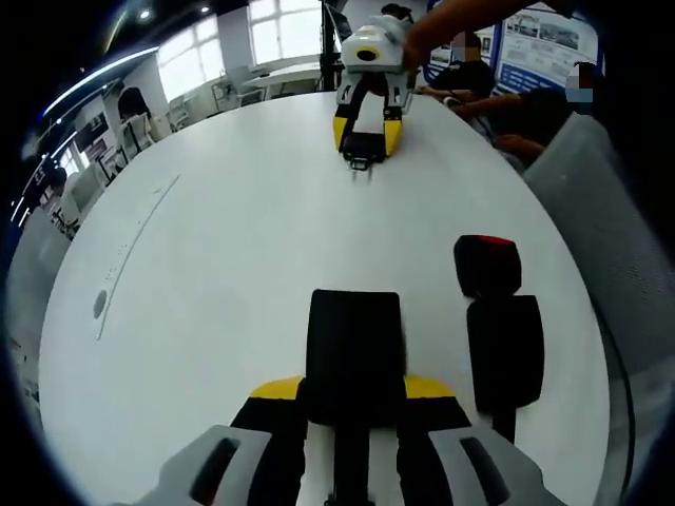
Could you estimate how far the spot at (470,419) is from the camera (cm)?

10.3 cm

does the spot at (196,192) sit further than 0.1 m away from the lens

Yep

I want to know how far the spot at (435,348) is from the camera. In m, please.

0.132 m

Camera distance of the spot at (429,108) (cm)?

41.8 cm

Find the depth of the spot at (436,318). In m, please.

0.143 m

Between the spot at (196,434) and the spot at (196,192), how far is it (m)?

0.286 m

